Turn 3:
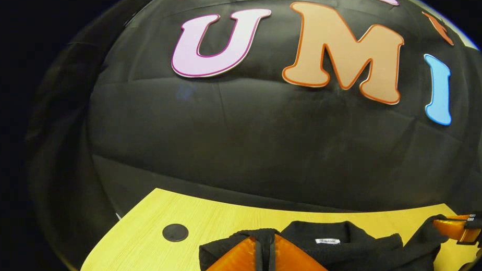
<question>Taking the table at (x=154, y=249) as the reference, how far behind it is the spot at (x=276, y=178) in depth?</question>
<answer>204 mm.</answer>
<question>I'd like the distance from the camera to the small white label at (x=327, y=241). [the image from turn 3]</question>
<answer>203 mm.</answer>
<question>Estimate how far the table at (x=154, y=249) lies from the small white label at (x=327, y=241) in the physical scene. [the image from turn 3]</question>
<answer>301 mm.</answer>
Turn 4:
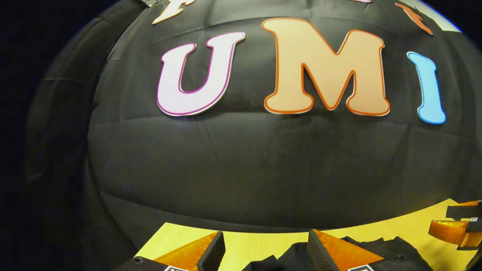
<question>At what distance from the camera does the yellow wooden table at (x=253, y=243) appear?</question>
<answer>293 mm.</answer>
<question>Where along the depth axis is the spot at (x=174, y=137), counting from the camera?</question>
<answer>411 mm.</answer>
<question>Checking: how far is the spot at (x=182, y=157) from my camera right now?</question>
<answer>405 mm.</answer>
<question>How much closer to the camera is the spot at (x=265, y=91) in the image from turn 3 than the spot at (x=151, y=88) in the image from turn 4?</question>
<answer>110 mm.</answer>
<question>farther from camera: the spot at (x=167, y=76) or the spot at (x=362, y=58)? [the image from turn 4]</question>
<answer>The spot at (x=167, y=76).</answer>
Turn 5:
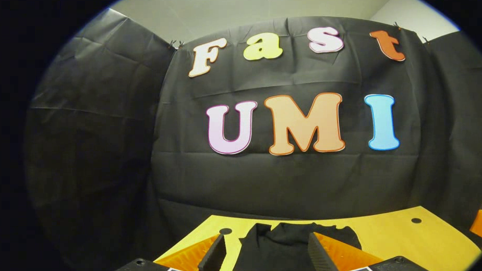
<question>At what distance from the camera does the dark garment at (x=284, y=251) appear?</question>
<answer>346 mm.</answer>
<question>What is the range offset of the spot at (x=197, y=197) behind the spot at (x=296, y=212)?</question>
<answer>175 mm.</answer>
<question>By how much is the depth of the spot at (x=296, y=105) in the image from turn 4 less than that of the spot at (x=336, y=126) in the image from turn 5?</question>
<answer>267 mm.</answer>
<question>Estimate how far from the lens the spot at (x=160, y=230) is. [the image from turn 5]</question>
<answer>842 mm.</answer>
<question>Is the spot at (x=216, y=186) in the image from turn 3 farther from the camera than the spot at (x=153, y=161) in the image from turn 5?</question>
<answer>No.</answer>
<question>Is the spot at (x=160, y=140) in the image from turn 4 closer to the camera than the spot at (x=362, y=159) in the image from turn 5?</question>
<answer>Yes.</answer>
